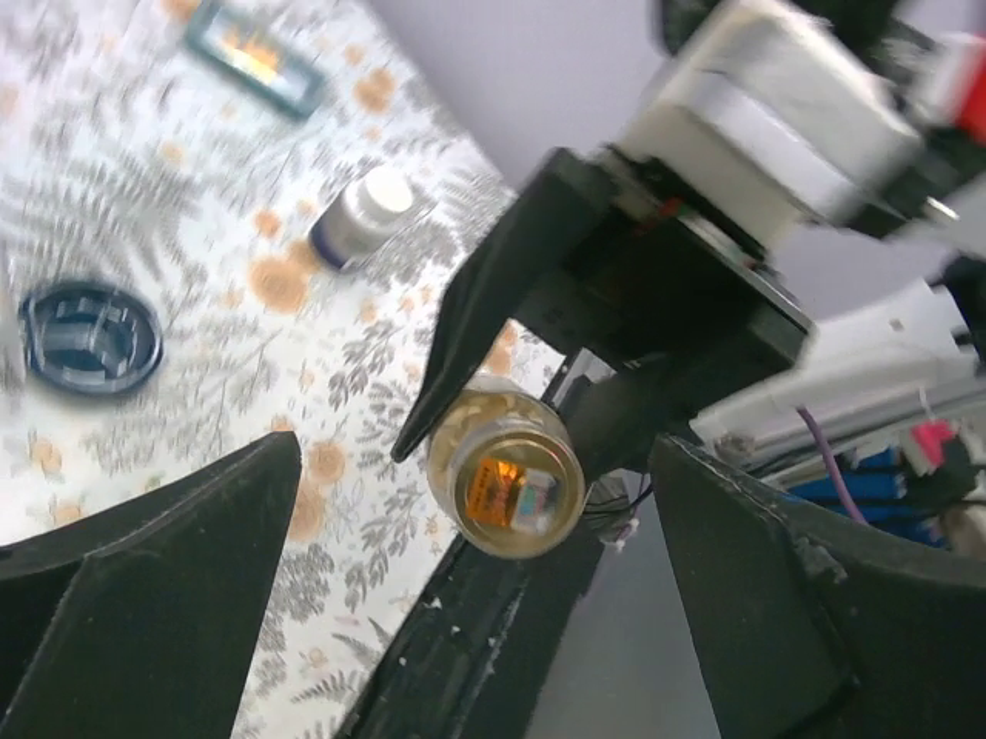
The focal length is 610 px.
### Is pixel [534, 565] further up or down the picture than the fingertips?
down

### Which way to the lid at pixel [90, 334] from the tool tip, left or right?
left

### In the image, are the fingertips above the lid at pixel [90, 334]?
no

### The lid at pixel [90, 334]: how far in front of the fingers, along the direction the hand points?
15.7cm

